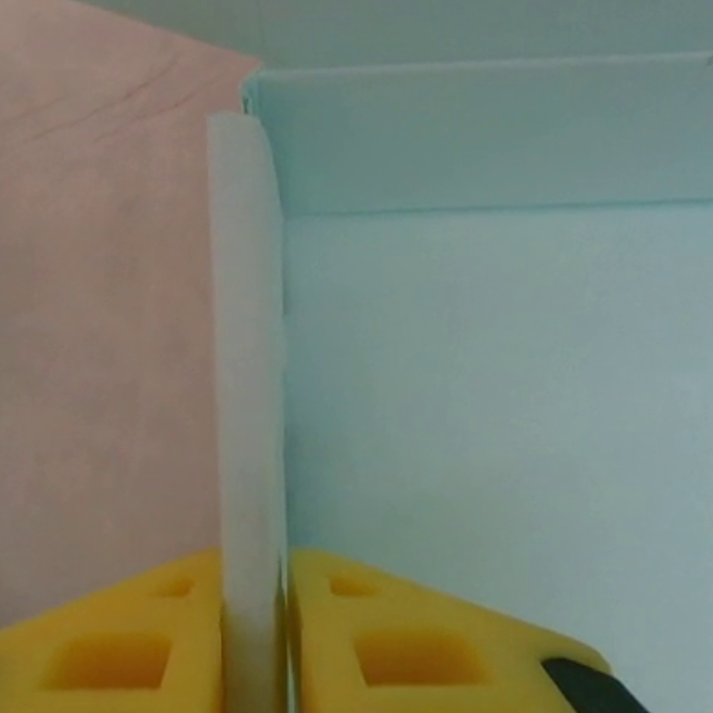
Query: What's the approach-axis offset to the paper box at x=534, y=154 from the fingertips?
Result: 3.7 cm.
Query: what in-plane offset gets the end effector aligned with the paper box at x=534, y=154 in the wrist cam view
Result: Right: 4.0 cm and up: 4.8 cm.
